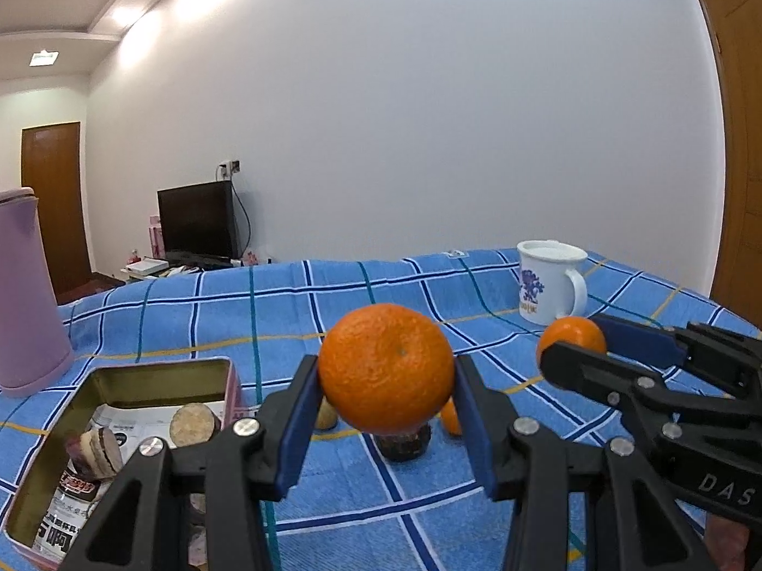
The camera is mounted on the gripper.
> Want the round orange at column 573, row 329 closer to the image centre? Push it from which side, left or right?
right
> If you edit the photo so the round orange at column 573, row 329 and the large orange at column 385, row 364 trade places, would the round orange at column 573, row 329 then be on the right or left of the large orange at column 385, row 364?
left
